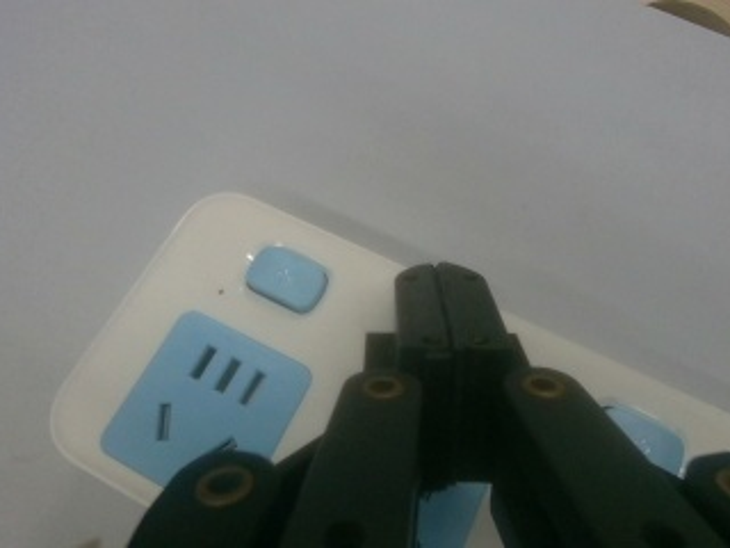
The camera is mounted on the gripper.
| depth order the surface at (254, 508) vs the surface at (658, 131) - farther | the surface at (658, 131) |
| depth order the surface at (676, 74) vs the surface at (3, 498) - farther | the surface at (676, 74) |
| the surface at (642, 58) observed depth | 17.6 centimetres |
| measured depth of the surface at (692, 39) | 17.8 centimetres |
| distance from camera to the surface at (65, 51) | 18.6 centimetres |
| measured distance the surface at (642, 58) to the surface at (658, 131) | 3.2 centimetres |
